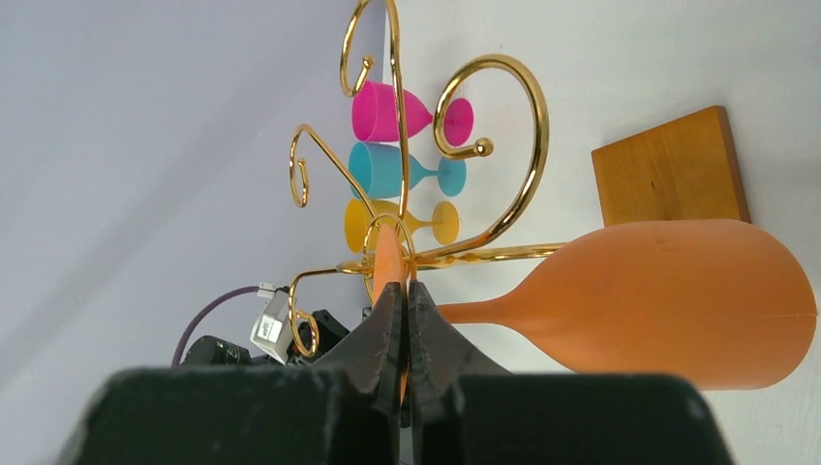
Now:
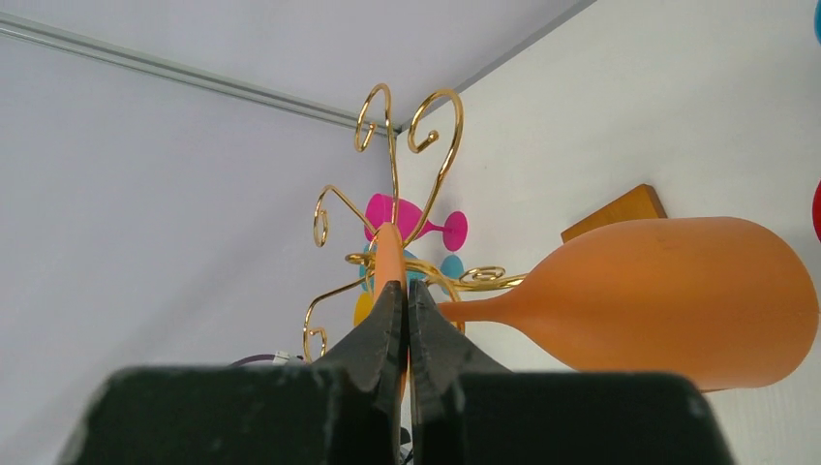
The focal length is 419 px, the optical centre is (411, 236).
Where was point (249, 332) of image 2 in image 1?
[232, 229]
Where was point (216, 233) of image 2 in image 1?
[177, 120]
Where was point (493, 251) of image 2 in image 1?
[503, 154]
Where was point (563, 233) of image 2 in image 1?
[595, 153]
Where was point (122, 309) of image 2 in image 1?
[85, 213]
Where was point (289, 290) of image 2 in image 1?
[271, 181]
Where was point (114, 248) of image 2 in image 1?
[57, 144]
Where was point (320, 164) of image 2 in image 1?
[293, 25]
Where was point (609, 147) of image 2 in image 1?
[674, 42]
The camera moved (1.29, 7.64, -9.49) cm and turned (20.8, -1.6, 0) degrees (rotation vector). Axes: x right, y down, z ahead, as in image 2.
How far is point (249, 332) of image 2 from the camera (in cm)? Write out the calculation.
Match in image 1: (232, 229)
Lens distortion: small
With the camera's turn undone = (232, 229) rotated by (-20.8, 1.6, 0) degrees = (235, 386)
Parallax in y = 386 − 332 = 54 px
Pixels from centre = 386 − 236 = 150 px
Depth = (focal length × move down − pixels from centre × move ahead) / parallax = (419 × 7.64 − 150 × (-9.49)) / 54 = (3201.16 − (-1423.5)) / 54 = 4624.66 / 54 = 85.6 cm
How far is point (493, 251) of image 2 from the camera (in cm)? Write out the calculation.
Match in image 1: (503, 154)
Lens distortion: small
With the camera's turn undone = (503, 154) rotated by (-20.8, 1.6, 0) degrees = (515, 308)
Parallax in y = 308 − 251 = 57 px
Pixels from centre = 308 − 236 = 72 px
Depth = (focal length × move down − pixels from centre × move ahead) / parallax = (419 × 7.64 − 72 × (-9.49)) / 57 = (3201.16 − (-683.28)) / 57 = 3884.44 / 57 = 68.1 cm
